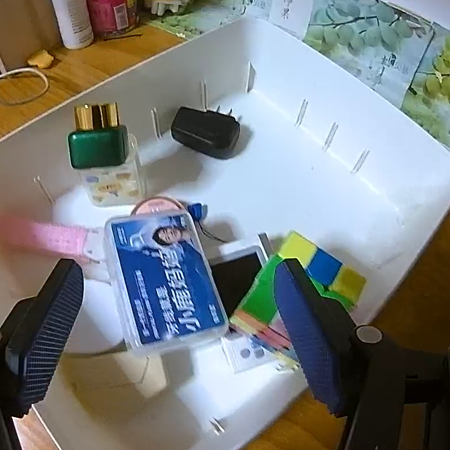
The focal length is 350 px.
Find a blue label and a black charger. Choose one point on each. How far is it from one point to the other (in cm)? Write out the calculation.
Blue label: at (166, 278), depth ≈ 20.2 cm
Black charger: at (206, 133), depth ≈ 31.1 cm
Difference across the image ≈ 10.3 cm
Depth difference = 31.1 - 20.2 = 10.9 cm
Straight-line distance = √(difference across the image² + depth difference²) = √(10.3² + 10.9²) = 15.0 cm
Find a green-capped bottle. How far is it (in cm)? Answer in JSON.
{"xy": [106, 157], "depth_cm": 23.2}
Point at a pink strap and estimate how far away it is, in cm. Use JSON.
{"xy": [48, 238], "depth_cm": 25.5}
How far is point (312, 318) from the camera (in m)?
0.082
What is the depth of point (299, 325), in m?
0.089
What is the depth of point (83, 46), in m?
0.435
